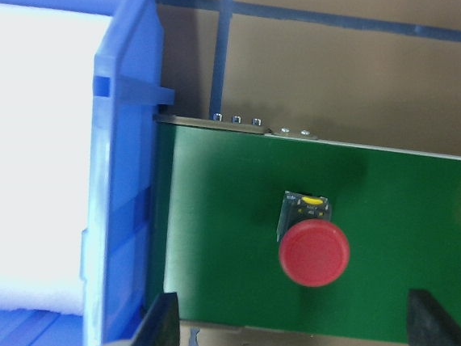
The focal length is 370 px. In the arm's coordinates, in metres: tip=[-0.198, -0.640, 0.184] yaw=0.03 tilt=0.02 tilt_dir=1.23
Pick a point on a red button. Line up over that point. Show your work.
Red button: pixel (315, 248)
Going straight down, the gripper lands at: (280, 247)
Error right in the picture: about 0.021 m
Error up in the picture: about -0.001 m
Picture right, in the arm's axes = (cos(yaw), sin(yaw)) = (cos(0.03), sin(0.03)) = (1.000, 0.030)
Picture up, in the arm's axes = (-sin(yaw), cos(yaw)) = (-0.030, 1.000)
Move = error right * picture right + error up * picture up = 0.021 * (1.000, 0.030) + (-0.001) * (-0.030, 1.000) = (0.021, 0.000) m
Goal = tip + move = (-0.198, -0.640) + (0.021, 0.000) = (-0.177, -0.640) m
Length of the move = sqrt(0.021^2 + 0.000^2) = 0.021 m
Lined up already (within 0.02 m)? 0.021 >= 0.02, so no
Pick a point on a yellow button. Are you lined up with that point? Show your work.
Yellow button: pixel (311, 200)
Going straight down, the gripper lands at: (280, 247)
Error right in the picture: about 0.024 m
Error up in the picture: about 0.022 m
Picture right, in the arm's axes = (cos(yaw), sin(yaw)) = (cos(0.03), sin(0.03)) = (1.000, 0.030)
Picture up, in the arm's axes = (-sin(yaw), cos(yaw)) = (-0.030, 1.000)
Move = error right * picture right + error up * picture up = 0.024 * (1.000, 0.030) + 0.022 * (-0.030, 1.000) = (0.023, 0.023) m
Goal = tip + move = (-0.198, -0.640) + (0.023, 0.023) = (-0.175, -0.617) m
Length of the move = sqrt(0.023^2 + 0.023^2) = 0.033 m
Lined up (within 0.02 m)? 0.033 >= 0.02, so no
